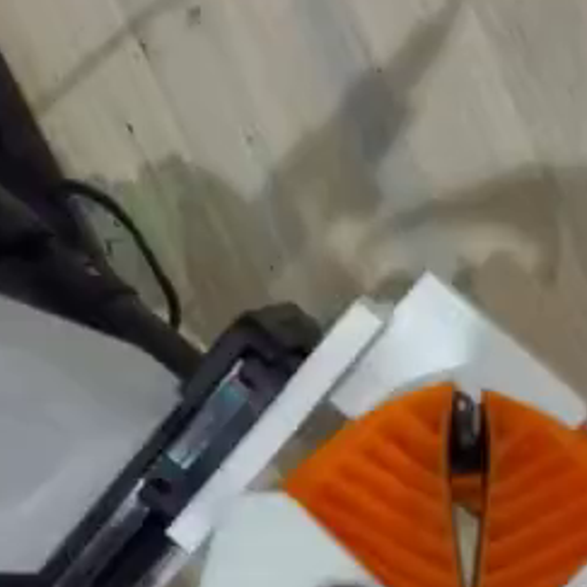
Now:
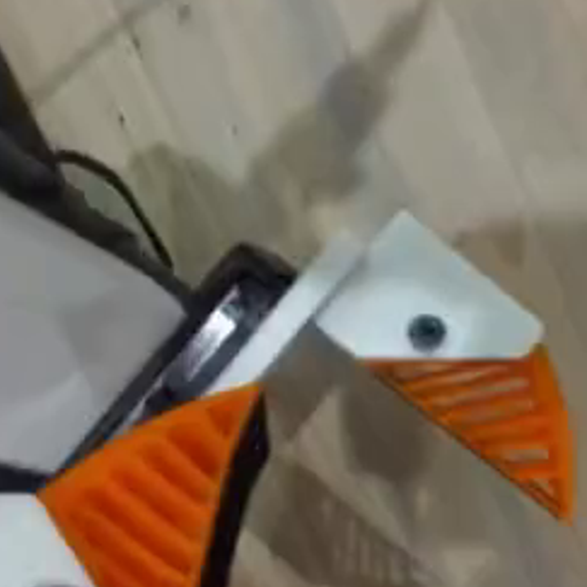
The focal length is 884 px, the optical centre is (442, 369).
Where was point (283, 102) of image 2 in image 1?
[301, 110]
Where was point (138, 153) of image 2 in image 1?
[148, 165]
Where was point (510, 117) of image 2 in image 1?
[546, 125]
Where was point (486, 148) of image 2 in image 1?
[519, 159]
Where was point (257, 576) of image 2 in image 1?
out of view
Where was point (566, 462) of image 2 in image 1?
out of view
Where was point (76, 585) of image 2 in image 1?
on the gripper
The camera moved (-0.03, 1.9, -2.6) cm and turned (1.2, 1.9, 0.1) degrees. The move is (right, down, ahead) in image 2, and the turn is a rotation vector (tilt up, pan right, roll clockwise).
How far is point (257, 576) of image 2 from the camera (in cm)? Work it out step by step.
In image 1: out of view, so can't triangulate
Depth by eye ≈ 41.8 cm
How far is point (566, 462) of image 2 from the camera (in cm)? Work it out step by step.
In image 1: out of view, so can't triangulate
Depth by eye ≈ 24.3 cm
